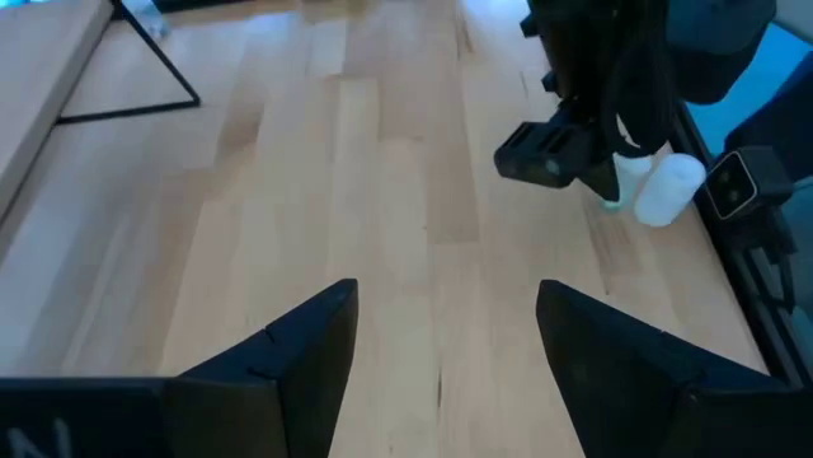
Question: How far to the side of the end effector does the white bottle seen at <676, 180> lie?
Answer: 187 mm right

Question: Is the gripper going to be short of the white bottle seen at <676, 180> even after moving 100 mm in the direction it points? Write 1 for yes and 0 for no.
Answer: 1

